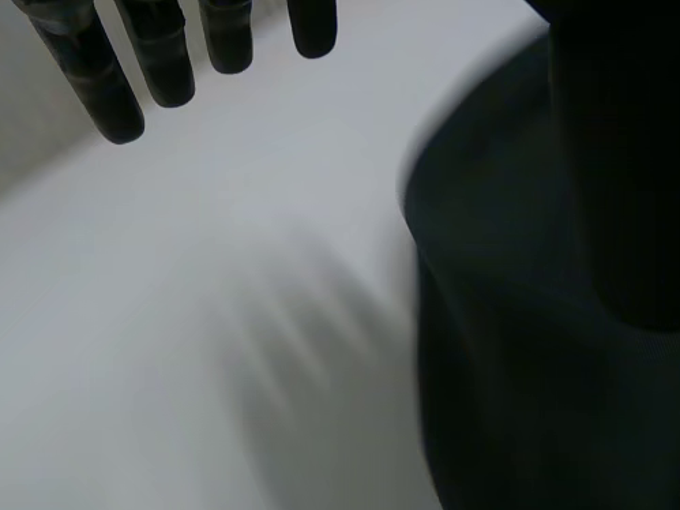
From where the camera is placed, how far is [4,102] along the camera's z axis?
0.603m

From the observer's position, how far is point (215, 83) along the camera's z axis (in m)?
0.571

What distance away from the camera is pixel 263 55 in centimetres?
57.9

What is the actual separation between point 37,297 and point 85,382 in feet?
0.388

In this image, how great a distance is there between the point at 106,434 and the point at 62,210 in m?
0.267

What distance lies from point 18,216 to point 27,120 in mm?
154

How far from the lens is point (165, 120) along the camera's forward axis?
55.4 cm

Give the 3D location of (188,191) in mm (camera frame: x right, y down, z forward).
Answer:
(-130, -54, 459)

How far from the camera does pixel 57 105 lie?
24.83 inches

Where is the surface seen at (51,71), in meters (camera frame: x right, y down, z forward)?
(-0.333, -0.212, 0.609)

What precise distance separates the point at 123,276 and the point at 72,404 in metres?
0.107

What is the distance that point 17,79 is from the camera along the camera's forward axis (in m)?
0.597

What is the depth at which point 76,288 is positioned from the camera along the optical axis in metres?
0.425

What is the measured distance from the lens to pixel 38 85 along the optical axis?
611 millimetres

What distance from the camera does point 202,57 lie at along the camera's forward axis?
62.6cm

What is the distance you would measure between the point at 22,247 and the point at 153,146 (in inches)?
6.07

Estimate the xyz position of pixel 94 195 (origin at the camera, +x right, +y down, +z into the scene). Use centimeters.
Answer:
(-23.4, -5.7, 50.5)
